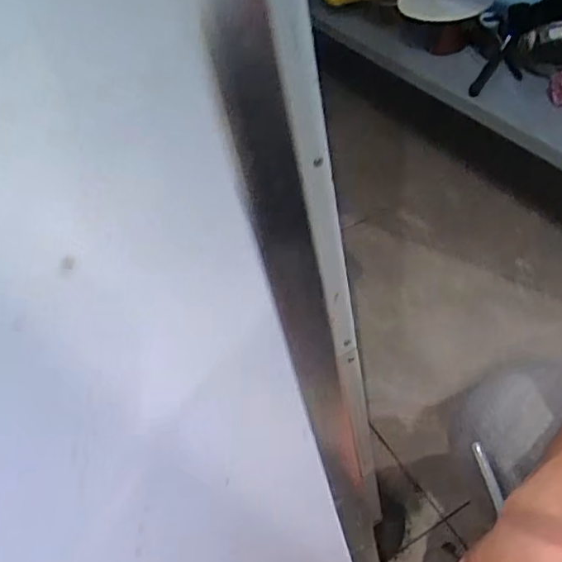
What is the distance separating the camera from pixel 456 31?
118.8cm

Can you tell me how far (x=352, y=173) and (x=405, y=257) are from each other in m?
0.305

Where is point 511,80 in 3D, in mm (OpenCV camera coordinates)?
(429, -372, 1040)

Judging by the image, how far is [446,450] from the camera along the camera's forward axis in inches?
33.03

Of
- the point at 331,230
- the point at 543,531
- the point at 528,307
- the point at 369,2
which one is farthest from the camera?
the point at 369,2

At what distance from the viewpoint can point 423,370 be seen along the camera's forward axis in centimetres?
94.4

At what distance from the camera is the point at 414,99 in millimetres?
1269

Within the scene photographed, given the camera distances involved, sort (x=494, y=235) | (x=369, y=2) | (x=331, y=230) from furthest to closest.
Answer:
1. (x=369, y=2)
2. (x=494, y=235)
3. (x=331, y=230)

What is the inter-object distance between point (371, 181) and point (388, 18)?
358 millimetres

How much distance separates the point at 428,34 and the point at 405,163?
0.280 meters

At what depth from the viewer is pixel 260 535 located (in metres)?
0.605

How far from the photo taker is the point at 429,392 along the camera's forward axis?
0.912 metres

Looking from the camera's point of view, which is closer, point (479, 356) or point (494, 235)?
point (479, 356)

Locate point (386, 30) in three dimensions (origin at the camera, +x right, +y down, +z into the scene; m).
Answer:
(0.234, -0.554, 1.249)

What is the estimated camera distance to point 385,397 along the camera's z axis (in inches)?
36.31

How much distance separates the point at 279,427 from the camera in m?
0.606

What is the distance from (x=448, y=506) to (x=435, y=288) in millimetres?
410

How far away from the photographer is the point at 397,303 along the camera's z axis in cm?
105.4

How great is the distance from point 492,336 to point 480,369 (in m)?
0.071

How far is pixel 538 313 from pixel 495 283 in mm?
99

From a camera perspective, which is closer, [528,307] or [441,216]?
[528,307]

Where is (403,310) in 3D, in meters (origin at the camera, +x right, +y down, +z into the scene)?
(0.227, 0.054, 1.043)

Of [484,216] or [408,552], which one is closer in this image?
[408,552]
